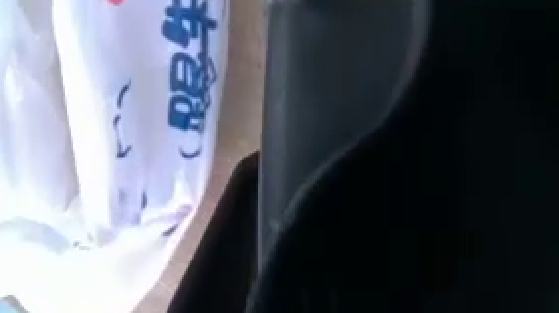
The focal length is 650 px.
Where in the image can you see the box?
(335, 105)

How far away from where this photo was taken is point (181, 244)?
1.064 ft

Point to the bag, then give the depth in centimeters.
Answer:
(30, 84), 36.7 centimeters

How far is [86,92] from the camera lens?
0.255 m

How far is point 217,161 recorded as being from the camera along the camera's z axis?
0.302 meters

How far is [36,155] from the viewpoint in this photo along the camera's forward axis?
366 mm

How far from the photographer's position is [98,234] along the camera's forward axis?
0.275 meters

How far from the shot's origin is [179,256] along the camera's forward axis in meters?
0.329

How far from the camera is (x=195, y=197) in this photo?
30.0 centimetres
